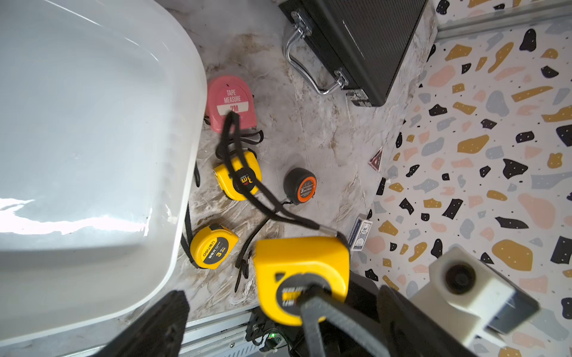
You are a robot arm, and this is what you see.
Operator: Does the hand have to go higher or lower in its camera image to point at the pink tape measure?
Robot: up
Operator: Would you say the pink tape measure is left or right of the gripper?
Robot: left
Operator: Range to the pink tape measure? Use inches.
Robot: 9.1 inches
